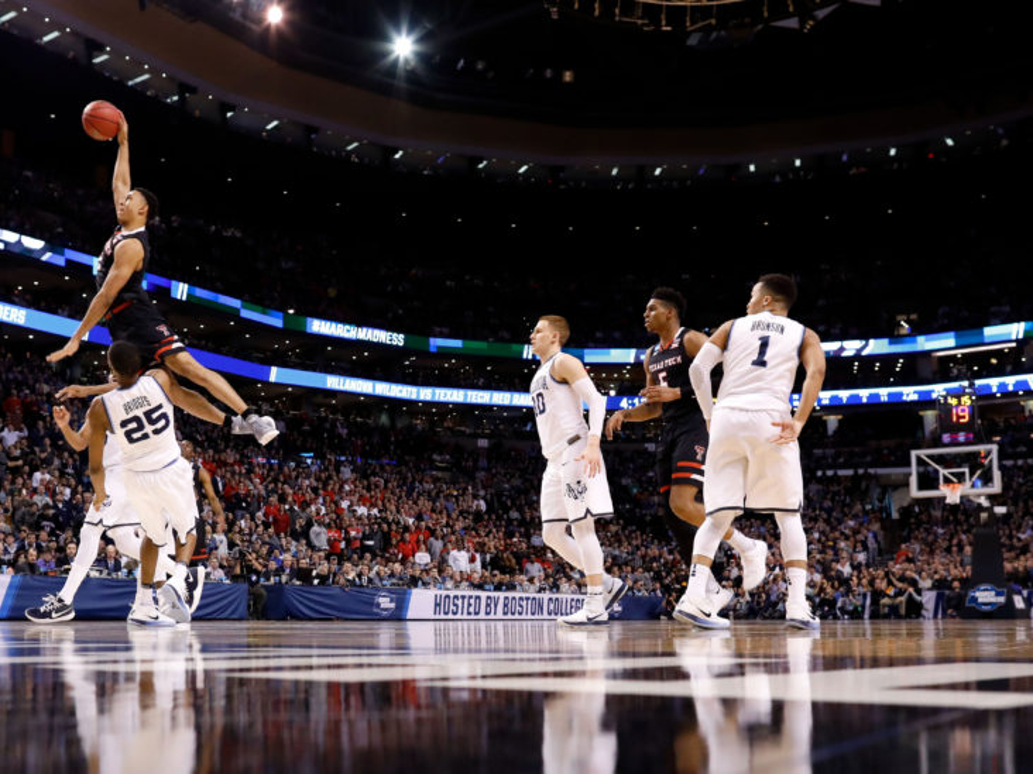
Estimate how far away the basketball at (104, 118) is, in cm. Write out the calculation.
Opposite edges: (81, 120), (123, 120)
Physical span ≈ 29.2 cm
Span in pixels = 123 − 81 = 42 px
Focal length ≈ 1040 px
Distance = focal length × physical span / span in pixels = 1040 × 29.2 / 42 = 723.0 cm
